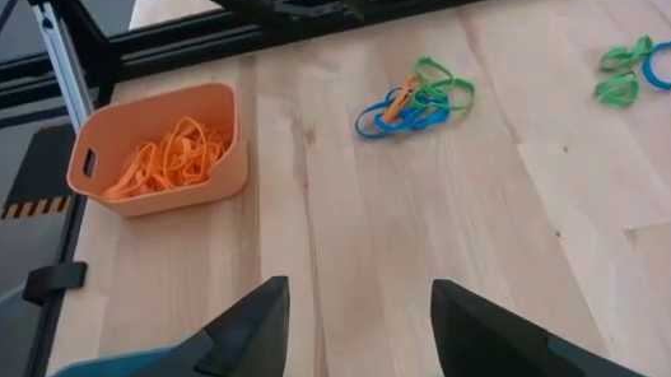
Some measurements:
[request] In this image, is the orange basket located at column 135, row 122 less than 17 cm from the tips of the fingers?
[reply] No
